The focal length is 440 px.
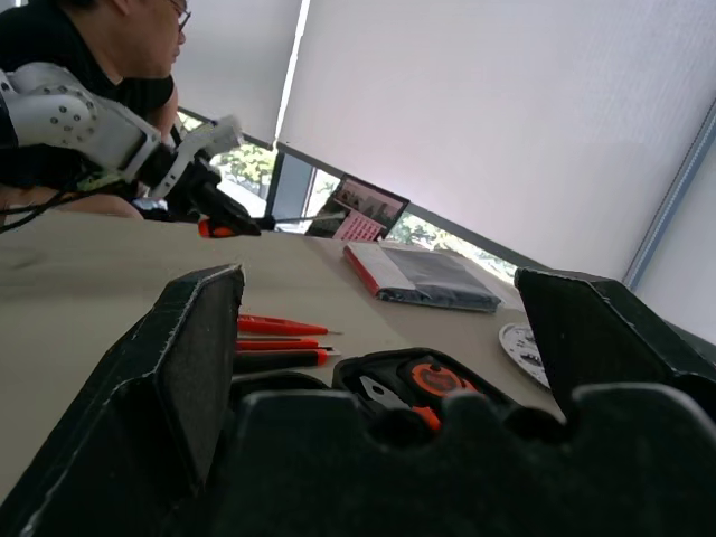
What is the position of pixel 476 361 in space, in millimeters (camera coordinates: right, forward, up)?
(137, 502, -112)

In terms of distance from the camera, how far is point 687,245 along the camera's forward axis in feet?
2.498

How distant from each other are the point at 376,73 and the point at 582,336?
52.84 inches

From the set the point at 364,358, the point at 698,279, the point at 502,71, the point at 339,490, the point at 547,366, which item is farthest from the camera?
the point at 502,71

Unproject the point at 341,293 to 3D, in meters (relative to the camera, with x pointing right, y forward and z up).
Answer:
(-0.017, 0.581, -0.040)

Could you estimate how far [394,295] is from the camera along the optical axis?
599mm

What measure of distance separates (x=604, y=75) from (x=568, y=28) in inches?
5.37

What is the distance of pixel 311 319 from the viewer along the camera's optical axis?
1.599 ft

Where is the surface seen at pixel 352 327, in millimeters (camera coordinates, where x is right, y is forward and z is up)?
(-2, 498, -72)

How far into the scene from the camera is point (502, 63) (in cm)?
100.8

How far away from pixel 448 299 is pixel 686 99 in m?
0.578

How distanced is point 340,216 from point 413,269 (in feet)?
1.784

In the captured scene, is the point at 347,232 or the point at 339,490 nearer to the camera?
the point at 339,490

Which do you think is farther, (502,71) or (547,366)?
(502,71)

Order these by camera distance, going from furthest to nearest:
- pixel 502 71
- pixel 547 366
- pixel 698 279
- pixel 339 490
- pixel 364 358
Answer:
pixel 502 71
pixel 698 279
pixel 364 358
pixel 547 366
pixel 339 490

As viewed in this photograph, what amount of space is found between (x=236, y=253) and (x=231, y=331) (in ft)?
1.752

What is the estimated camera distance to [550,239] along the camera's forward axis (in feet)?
3.016

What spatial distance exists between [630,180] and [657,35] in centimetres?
26.3

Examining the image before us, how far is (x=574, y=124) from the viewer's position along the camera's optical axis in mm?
895

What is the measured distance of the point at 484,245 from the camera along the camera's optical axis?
3.318 feet

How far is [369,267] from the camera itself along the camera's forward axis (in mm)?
638

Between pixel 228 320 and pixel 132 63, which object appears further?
pixel 132 63

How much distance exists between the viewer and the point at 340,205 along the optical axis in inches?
47.41
